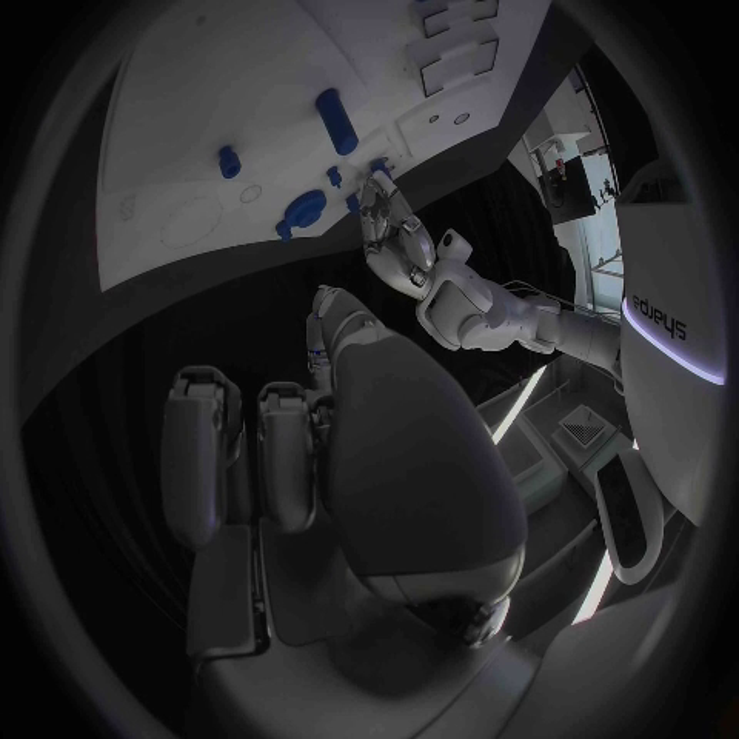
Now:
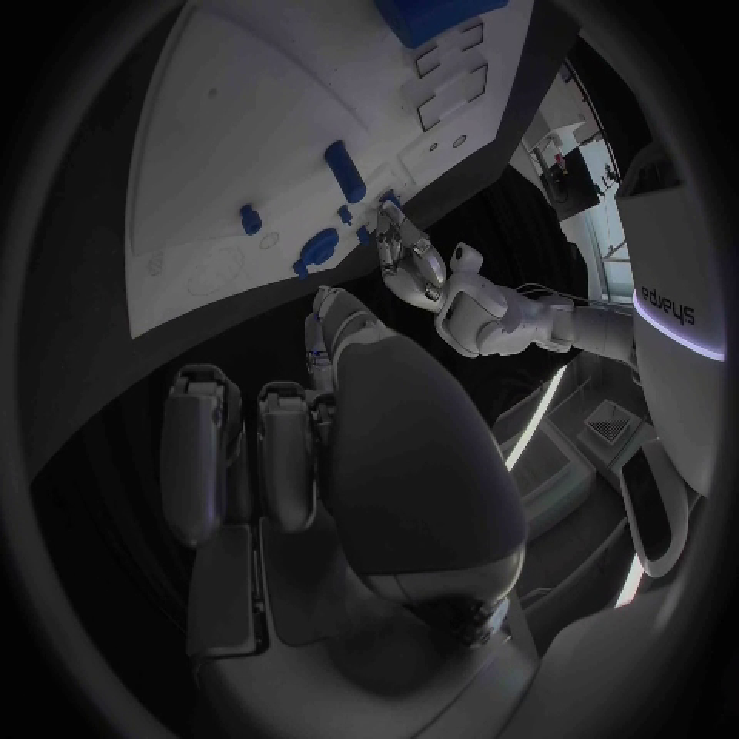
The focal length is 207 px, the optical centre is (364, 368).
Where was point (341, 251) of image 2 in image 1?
[328, 218]
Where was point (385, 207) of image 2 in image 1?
[376, 176]
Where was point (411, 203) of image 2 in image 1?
[404, 179]
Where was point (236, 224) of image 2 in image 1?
[214, 166]
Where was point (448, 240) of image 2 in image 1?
[438, 225]
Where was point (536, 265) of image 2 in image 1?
[525, 264]
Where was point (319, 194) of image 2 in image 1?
[307, 147]
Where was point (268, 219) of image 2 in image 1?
[250, 167]
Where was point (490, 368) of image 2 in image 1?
[470, 361]
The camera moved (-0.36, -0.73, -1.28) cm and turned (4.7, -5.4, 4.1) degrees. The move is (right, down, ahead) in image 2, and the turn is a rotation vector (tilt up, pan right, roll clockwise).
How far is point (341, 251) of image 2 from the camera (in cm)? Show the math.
Match in image 1: (328, 218)
Lens distortion: too large to triangulate
Estimated depth: about 38.9 cm
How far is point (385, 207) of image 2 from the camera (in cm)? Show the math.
Match in image 1: (376, 176)
Lens distortion: too large to triangulate
Estimated depth: about 25.7 cm
